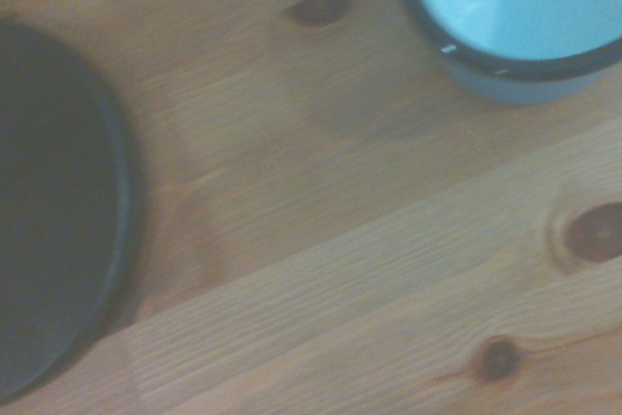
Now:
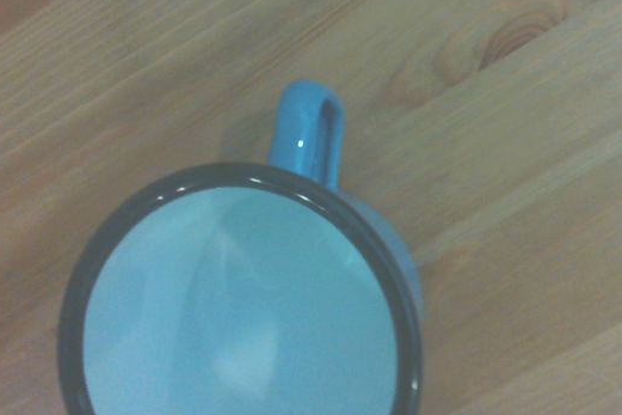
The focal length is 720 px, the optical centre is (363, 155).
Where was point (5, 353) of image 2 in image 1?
[230, 32]
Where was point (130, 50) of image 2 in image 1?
out of view
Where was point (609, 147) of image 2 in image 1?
out of view
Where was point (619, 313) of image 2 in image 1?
out of view
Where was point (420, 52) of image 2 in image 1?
out of view
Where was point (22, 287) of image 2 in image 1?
out of view
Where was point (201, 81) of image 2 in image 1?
out of view
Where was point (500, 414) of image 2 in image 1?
out of view
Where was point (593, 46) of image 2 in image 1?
out of view
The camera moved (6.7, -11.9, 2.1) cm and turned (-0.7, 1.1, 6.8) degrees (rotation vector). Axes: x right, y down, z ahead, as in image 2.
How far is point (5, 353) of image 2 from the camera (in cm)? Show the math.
In image 1: (230, 32)
Lens distortion: small
Corrected for the turn = (230, 32) rotated by (0.7, -1.1, -6.8) degrees = (201, 40)
Shift in y = 40 - 353 = -313 px
Pixels from centre = 40 - 155 = -115 px
Depth = (focal length × move down - pixels from centre × move ahead) / shift = (720 × (-11.9) - (-115) × 2.1) / (-313) = (-8568 - (-241.5)) / (-313) = -8326.5 / (-313) = 26.6 cm
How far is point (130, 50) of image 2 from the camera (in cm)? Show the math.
In image 1: out of view, so can't triangulate
Depth by eye ≈ 26.8 cm
